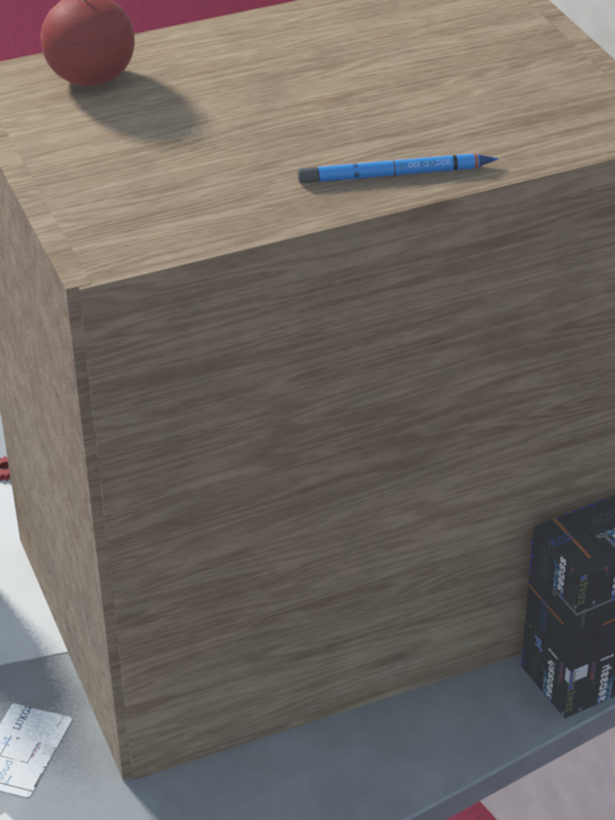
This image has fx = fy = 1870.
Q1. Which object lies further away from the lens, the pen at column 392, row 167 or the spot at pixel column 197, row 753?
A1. The spot at pixel column 197, row 753

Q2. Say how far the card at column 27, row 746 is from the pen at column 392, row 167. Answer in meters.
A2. 0.57 metres

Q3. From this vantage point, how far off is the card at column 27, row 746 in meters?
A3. 1.51 metres

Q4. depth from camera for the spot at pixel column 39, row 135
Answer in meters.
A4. 1.31 metres

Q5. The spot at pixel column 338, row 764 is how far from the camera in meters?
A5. 1.49 metres

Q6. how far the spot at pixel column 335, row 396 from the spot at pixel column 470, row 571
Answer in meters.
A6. 0.25 metres

